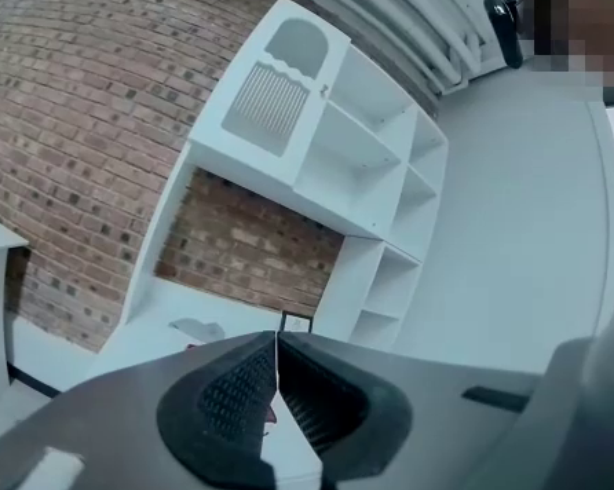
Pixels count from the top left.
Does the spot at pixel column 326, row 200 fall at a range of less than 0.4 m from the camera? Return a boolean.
False
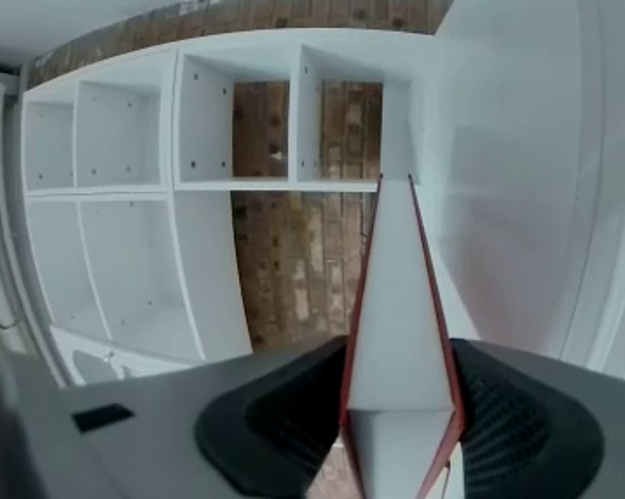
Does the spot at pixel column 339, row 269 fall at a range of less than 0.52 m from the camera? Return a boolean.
False
